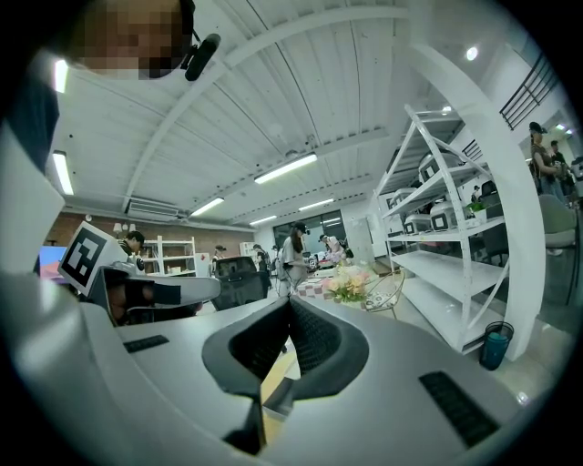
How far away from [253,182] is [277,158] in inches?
29.95

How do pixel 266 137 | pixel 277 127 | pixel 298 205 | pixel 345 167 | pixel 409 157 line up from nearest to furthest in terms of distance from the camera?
pixel 409 157, pixel 277 127, pixel 266 137, pixel 345 167, pixel 298 205

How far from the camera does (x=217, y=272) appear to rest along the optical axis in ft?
3.424

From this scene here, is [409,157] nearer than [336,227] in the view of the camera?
Yes

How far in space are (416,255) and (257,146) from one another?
328.2 cm

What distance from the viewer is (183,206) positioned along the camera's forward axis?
346.3 centimetres

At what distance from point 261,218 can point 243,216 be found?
0.736 metres

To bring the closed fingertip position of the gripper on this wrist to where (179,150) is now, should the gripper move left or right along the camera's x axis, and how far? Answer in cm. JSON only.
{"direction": "left", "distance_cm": 176.1}

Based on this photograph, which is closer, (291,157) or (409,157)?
(409,157)

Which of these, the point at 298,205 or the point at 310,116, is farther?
the point at 298,205

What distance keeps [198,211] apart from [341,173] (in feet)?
13.099

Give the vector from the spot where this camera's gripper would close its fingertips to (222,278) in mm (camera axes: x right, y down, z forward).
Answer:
(-518, 323, 871)

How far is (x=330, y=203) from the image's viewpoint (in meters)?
5.132

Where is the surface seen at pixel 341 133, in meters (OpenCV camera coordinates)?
(0.901, -1.708, 2.056)

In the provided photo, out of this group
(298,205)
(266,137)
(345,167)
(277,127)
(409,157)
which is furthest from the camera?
(298,205)

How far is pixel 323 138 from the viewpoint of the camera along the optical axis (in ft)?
7.105

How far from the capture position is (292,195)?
4.432 metres

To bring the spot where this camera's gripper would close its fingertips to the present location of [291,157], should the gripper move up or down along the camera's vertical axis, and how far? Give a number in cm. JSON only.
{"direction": "up", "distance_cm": 118.1}

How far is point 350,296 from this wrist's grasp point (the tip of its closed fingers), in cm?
43.5

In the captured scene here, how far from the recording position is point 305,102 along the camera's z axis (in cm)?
142.3

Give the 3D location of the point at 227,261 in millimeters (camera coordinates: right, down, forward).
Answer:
(-493, 250, 1009)

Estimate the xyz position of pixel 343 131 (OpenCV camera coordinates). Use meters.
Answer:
(0.943, -1.729, 2.021)

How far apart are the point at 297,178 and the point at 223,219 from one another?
3.385 m

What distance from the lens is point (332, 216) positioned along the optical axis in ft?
17.035

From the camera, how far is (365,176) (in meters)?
3.799

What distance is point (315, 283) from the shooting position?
1407 mm

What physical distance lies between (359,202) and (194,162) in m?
5.418
